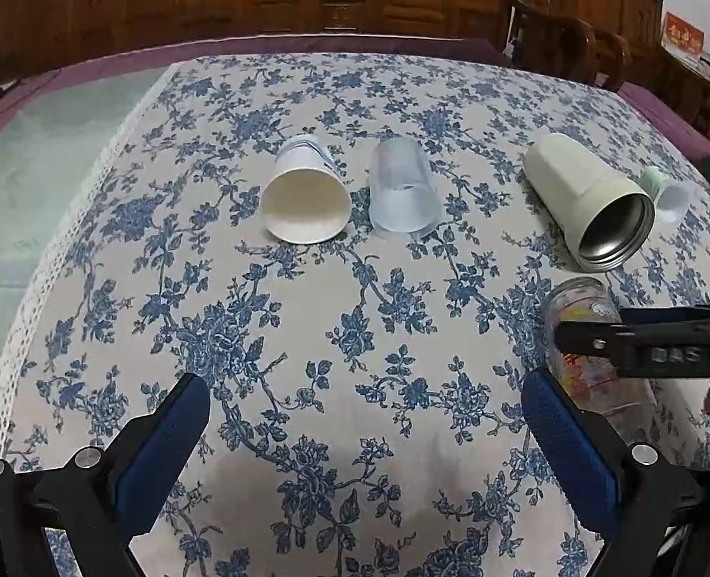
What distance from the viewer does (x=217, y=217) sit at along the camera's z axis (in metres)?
0.329

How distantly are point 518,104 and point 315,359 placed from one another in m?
0.538

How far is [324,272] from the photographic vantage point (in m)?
0.297

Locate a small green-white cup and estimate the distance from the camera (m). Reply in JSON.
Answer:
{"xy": [668, 195], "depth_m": 0.355}

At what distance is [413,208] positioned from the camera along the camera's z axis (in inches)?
12.50

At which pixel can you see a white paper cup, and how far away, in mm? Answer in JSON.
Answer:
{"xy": [305, 202], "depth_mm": 292}

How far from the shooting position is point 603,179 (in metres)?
0.272

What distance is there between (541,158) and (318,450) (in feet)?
1.073

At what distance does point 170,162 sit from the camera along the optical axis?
38.0 cm

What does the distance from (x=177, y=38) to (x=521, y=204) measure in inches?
51.09

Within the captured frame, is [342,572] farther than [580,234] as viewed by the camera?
No

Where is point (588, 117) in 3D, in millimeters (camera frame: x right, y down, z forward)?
(416, -299, 554)

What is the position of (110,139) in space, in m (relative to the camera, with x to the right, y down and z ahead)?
(-0.331, -0.193, 0.418)

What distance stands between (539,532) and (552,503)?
0.068ft

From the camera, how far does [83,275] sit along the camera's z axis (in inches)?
10.92

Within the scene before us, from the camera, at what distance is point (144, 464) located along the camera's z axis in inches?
2.95

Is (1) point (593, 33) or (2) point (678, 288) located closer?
(2) point (678, 288)

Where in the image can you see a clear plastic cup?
(403, 195)

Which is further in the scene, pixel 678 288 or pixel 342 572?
pixel 678 288

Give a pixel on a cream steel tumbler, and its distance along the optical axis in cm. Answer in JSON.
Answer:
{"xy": [589, 208], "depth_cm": 27.0}

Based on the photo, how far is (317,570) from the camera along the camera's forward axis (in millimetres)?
169
